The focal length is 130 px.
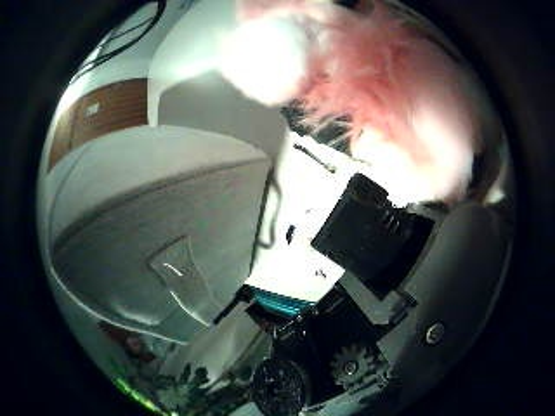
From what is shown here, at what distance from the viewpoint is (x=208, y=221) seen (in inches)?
3.00

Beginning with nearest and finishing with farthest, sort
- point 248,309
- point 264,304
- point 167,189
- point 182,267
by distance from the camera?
point 167,189
point 182,267
point 264,304
point 248,309

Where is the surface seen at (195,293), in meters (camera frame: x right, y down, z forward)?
(-0.070, 0.078, 0.089)

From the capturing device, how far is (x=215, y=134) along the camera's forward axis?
134mm

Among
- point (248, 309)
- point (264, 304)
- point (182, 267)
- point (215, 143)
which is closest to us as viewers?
point (182, 267)

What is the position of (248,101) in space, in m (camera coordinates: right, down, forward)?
(-0.025, -0.099, 0.103)

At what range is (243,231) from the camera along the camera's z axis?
12.4 cm

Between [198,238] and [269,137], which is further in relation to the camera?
[269,137]

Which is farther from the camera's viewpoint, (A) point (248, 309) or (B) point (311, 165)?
(A) point (248, 309)

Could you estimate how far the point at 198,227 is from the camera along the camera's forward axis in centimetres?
7.0

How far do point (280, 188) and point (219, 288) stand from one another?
0.134 m

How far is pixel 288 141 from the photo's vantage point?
102 millimetres

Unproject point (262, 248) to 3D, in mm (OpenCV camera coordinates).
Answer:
(-17, 59, 173)

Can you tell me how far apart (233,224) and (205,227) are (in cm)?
2.9

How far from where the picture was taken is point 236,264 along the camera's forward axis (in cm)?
14.4

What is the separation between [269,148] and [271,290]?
228 millimetres

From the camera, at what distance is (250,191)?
10.4 centimetres

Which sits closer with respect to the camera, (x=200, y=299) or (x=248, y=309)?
(x=200, y=299)

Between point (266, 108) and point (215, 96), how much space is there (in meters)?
0.078

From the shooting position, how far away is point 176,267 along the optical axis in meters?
0.062

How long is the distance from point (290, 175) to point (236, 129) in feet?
0.250

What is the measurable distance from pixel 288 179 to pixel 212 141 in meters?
0.077

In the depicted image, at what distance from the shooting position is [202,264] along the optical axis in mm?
86
